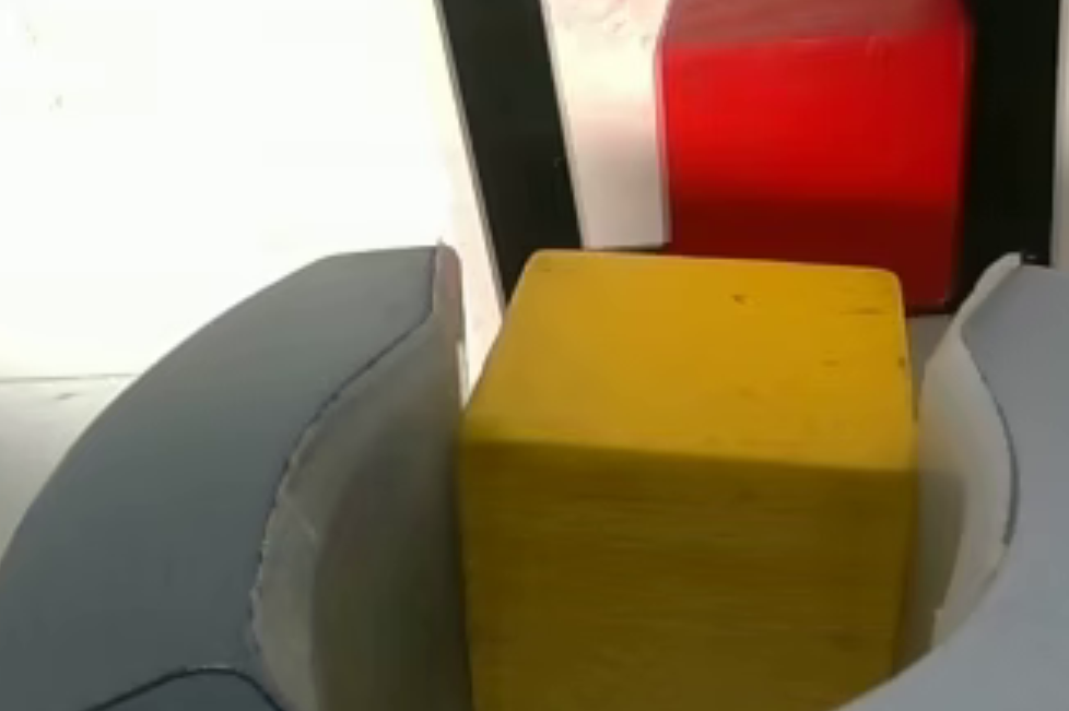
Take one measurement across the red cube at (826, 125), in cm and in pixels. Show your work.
True size ≈ 3.9 cm
Endpoints: (662, 121), (967, 130)
Apparent size = √((967 - 662)² + (130 - 121)²) = 305 px
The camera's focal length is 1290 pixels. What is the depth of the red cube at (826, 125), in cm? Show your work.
Depth = focal length × true size / apparent size = 1290 × 3.9 / 305 = 16.5 cm
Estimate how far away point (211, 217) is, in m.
0.25
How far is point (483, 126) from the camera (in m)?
0.23
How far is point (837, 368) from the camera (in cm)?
12.0
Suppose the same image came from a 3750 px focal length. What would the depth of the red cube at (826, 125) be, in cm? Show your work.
Depth = focal length × true size / apparent size = 3750 × 3.9 / 305 = 48.0 cm
